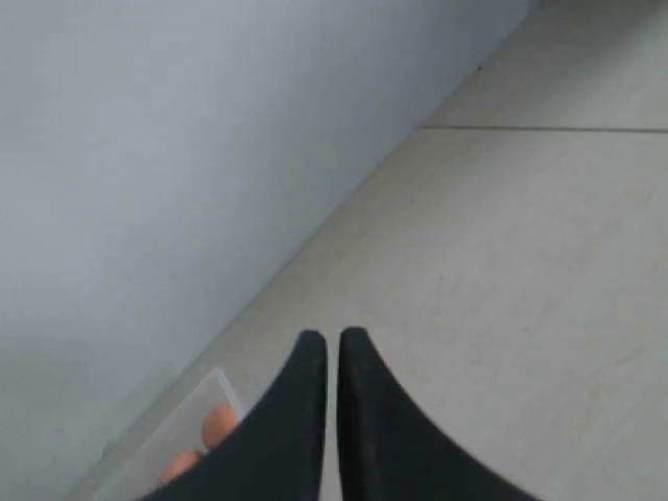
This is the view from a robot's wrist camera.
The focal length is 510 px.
What is the distance that the fingertips are from the egg at (218, 426)? In inches, please. Digits only.
15.1
